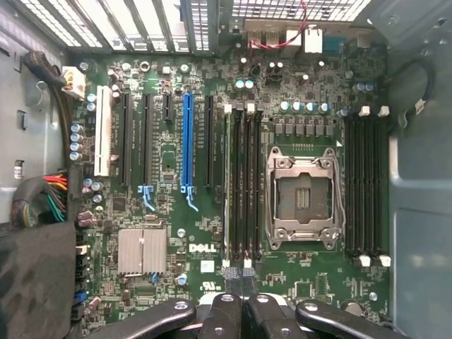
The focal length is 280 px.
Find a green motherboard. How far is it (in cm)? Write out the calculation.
Pixel: (195, 112)
Edge pixels: (83, 194), (347, 186)
Size in pixels = √((347 − 83)² + (194 − 186)²) = 264 px
Actual size ≈ 26.5 cm
Depth = focal length × actual size / size in pixels = 280 × 26.5 / 264 = 28.1 cm
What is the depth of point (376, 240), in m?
0.28
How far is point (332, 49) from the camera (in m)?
0.29
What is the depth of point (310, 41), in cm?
26.0
